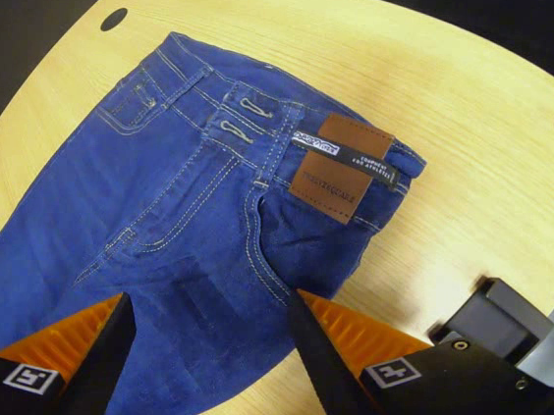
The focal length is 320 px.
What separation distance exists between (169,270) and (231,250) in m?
0.052

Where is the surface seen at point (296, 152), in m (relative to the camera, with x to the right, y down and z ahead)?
(0.012, -0.036, 0.181)

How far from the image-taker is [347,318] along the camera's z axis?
0.126m

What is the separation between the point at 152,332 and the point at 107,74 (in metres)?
0.354

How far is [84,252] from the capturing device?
0.244m

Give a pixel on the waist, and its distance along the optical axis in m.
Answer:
[259, 109], 0.214 m

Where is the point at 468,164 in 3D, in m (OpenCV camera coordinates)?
(0.141, -0.028, 0.195)

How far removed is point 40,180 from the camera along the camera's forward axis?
0.310 meters

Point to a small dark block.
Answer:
[495, 320]

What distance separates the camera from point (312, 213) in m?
0.180

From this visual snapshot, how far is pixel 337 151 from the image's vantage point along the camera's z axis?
164 millimetres

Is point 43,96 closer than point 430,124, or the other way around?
point 430,124

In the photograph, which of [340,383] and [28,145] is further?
[28,145]

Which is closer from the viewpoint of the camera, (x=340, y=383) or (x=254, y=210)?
(x=340, y=383)

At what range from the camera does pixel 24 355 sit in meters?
0.069

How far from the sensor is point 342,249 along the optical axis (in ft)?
0.579

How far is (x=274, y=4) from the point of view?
0.282 metres

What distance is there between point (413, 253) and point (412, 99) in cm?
13.1

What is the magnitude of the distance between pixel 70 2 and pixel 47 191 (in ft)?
1.372
